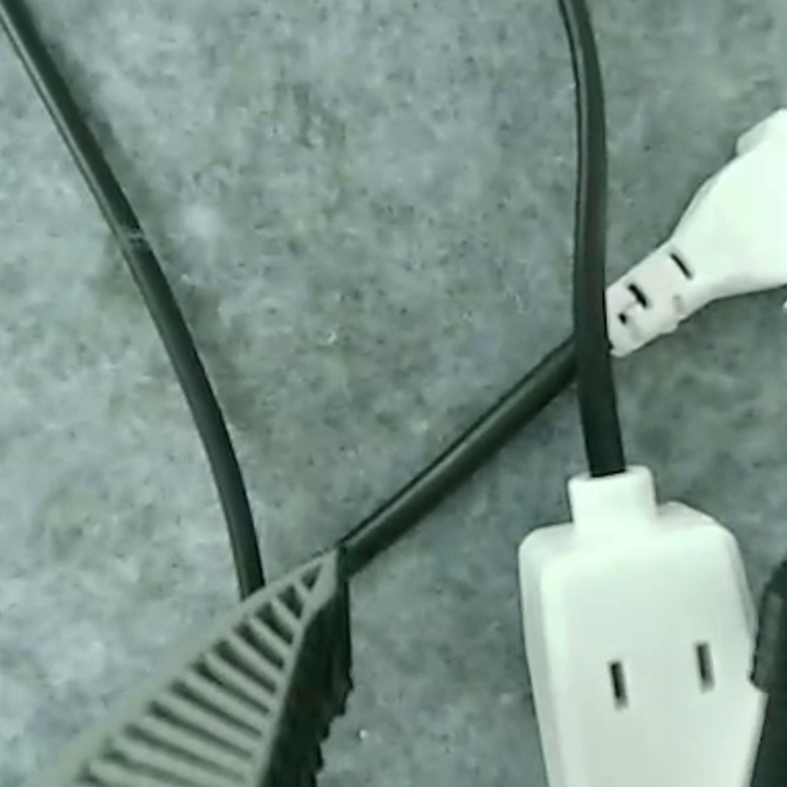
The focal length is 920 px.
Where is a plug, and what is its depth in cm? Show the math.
Location: (775, 218)
Opposite edges: (729, 162), (779, 286)
Size in the image = √((779 - 729)² + (286 - 162)²) = 134 px
Actual size ≈ 1.9 cm
Depth = focal length · actual size / size in the image = 920 · 1.9 / 134 = 13.0 cm
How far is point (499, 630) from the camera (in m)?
0.142
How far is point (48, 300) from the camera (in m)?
0.133
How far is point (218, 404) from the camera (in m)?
0.133
